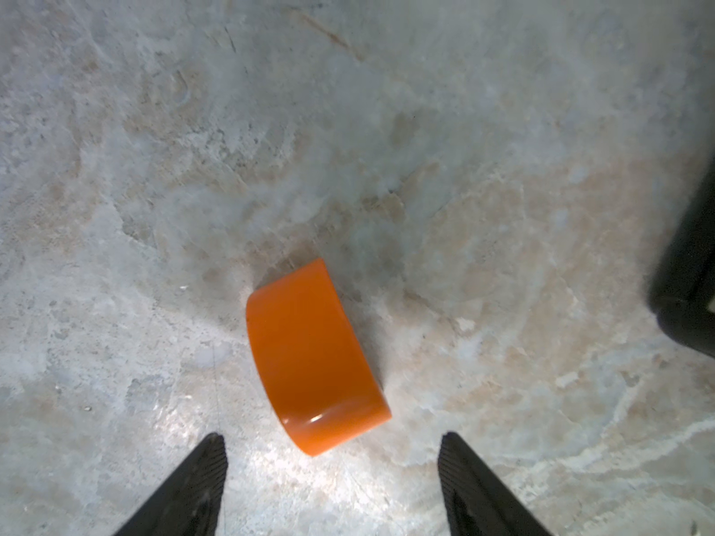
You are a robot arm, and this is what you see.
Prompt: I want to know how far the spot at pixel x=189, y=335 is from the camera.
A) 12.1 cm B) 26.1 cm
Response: A)

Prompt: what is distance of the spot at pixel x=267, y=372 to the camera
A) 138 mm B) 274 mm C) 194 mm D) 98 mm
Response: D)

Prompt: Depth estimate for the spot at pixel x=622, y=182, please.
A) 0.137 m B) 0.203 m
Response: A)

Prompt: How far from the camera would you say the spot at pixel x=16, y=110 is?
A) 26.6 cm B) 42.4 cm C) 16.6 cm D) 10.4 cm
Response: D)

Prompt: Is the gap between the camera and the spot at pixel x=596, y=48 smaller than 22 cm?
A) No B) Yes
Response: B)

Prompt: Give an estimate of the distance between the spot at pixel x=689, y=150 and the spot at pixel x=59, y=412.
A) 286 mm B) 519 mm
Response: A)

